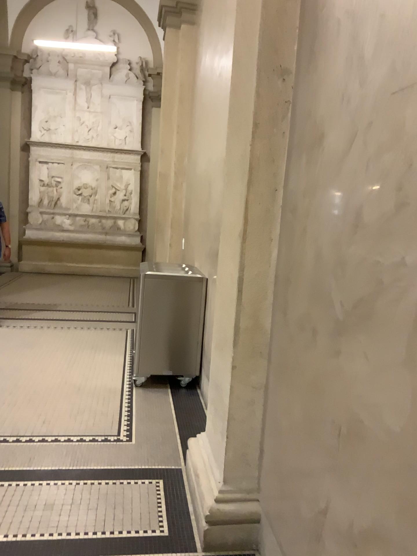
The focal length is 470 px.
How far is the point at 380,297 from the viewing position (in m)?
1.22

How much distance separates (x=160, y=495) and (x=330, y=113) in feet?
6.85

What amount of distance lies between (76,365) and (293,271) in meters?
3.16

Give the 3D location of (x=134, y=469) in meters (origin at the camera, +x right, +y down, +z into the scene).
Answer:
(-0.44, 1.14, 2.76)

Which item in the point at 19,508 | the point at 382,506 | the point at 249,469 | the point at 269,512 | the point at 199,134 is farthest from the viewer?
the point at 199,134

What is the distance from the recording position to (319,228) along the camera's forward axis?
5.41 feet

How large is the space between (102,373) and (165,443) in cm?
139

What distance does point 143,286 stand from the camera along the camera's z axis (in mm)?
3908

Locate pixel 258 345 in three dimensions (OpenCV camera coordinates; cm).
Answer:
(23, 32, 215)

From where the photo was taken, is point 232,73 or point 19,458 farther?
point 19,458

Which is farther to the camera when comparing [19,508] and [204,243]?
[204,243]

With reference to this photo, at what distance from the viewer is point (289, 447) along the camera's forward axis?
182 cm

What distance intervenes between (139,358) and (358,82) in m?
3.08

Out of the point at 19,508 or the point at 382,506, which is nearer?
the point at 382,506

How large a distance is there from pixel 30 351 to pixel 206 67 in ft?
10.7

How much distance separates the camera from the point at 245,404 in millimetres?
2168

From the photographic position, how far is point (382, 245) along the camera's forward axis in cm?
123

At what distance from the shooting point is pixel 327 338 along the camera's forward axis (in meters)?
1.53

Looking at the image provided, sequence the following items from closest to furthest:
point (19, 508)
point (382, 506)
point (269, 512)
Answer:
point (382, 506), point (269, 512), point (19, 508)

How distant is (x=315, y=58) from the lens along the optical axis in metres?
1.77

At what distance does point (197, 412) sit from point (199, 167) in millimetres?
2176

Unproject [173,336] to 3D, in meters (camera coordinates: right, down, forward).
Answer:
(-0.31, 0.53, 4.10)

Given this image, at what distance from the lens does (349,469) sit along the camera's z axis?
133cm
